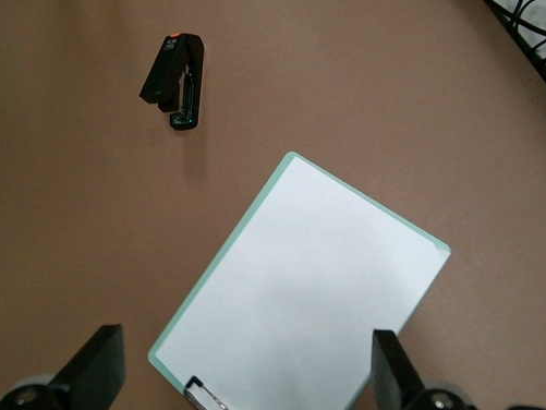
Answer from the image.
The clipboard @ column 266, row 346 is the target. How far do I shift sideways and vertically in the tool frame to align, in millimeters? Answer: 1 left and 156 down
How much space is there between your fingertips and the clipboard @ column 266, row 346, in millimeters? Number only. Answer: 331
